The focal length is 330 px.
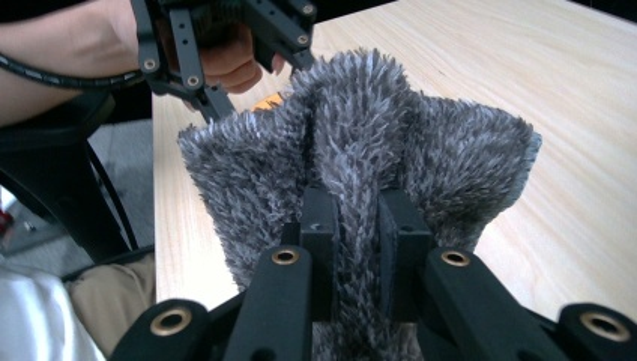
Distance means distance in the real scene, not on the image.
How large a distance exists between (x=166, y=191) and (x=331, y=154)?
277mm

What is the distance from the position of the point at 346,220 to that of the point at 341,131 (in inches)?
0.90

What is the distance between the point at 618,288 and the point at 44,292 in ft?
1.560

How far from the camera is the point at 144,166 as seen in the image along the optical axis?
4.578ft

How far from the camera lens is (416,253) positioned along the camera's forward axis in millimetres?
72

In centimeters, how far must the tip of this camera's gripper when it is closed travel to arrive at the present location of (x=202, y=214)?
21.3

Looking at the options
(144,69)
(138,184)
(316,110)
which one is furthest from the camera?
(138,184)

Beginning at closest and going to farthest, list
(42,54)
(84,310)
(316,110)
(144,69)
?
(316,110)
(144,69)
(42,54)
(84,310)

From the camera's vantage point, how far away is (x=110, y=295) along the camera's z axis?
1.082 feet

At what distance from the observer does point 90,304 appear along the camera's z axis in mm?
323

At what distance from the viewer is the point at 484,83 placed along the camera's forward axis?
366 millimetres

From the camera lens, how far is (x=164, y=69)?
16.7 centimetres

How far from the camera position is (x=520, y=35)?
1.391 ft

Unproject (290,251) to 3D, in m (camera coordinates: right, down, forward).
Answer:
(-0.006, 0.015, 0.068)

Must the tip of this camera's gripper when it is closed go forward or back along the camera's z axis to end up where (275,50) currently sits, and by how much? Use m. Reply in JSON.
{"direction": "forward", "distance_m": 0.083}

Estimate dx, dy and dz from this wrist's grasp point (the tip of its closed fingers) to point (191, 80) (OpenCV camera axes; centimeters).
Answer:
(-7.2, -5.6, 5.0)

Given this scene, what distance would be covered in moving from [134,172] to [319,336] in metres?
1.512

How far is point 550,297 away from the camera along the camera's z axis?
0.681ft

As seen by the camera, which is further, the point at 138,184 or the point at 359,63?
the point at 138,184

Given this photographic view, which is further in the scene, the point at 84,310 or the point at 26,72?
the point at 84,310

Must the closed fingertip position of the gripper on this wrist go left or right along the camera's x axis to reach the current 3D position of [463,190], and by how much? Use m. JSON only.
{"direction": "right", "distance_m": 0.031}

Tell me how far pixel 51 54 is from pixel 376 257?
32.1cm

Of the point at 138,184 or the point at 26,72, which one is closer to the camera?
the point at 26,72

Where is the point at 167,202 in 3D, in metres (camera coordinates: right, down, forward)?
(-0.142, 0.020, 0.306)

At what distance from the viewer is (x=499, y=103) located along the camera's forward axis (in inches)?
13.41

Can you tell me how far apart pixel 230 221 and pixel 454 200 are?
63 millimetres

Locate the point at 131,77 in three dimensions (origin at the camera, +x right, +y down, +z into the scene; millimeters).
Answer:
(-168, -93, 292)
